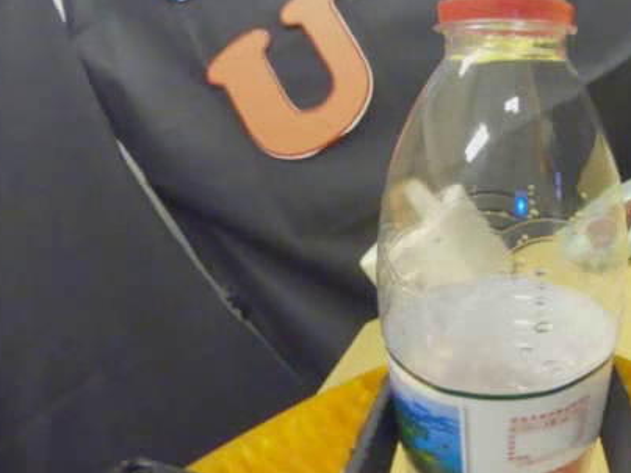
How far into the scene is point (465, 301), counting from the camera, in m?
about 0.102 meters
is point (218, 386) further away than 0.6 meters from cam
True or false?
true
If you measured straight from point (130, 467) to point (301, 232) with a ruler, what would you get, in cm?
about 90.6 centimeters
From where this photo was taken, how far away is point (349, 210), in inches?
about 37.0 inches
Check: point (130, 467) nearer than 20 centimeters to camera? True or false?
true
